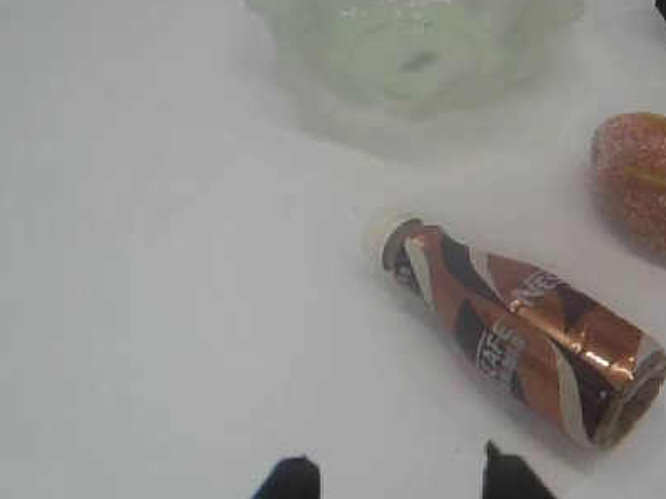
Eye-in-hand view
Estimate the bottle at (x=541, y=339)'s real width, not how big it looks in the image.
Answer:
5.6 cm
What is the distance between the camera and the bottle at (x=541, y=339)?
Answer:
36.0 cm
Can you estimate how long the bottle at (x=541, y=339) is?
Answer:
16.6 cm
